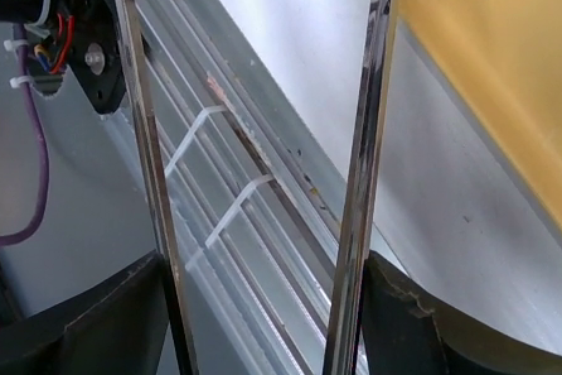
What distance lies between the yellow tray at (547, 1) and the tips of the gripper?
11.5 cm
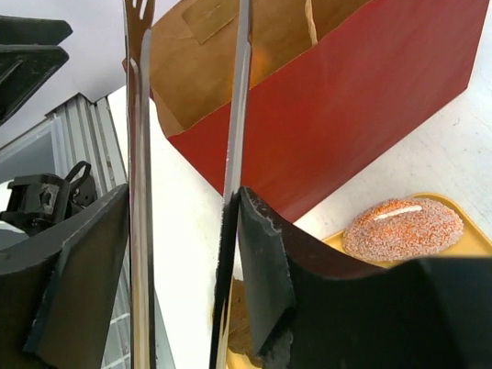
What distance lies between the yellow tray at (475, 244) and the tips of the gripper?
37.3 cm
